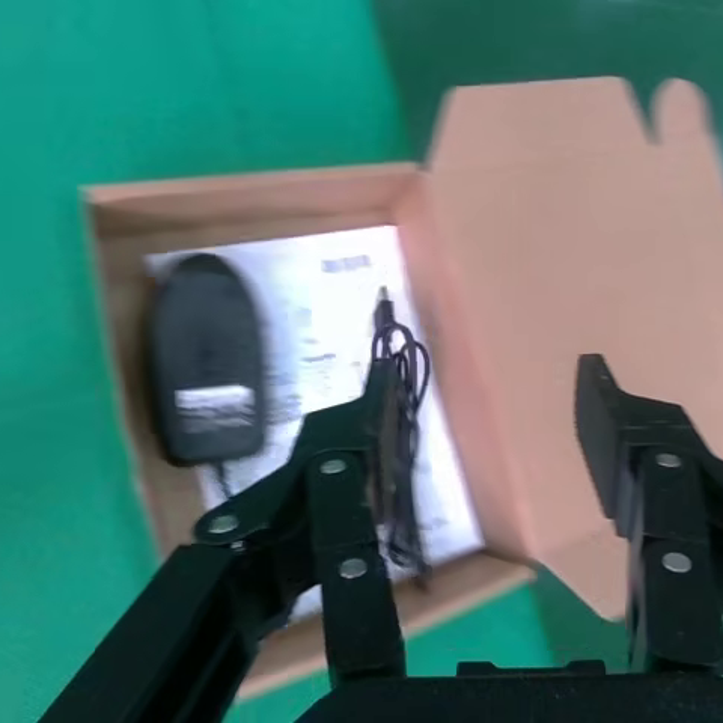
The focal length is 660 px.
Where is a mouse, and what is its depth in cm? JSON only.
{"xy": [205, 360], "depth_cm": 31.6}
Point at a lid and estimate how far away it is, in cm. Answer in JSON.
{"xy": [589, 271], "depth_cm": 42.5}
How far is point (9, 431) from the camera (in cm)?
31.5
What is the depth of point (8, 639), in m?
0.300
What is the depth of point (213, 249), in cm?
37.2
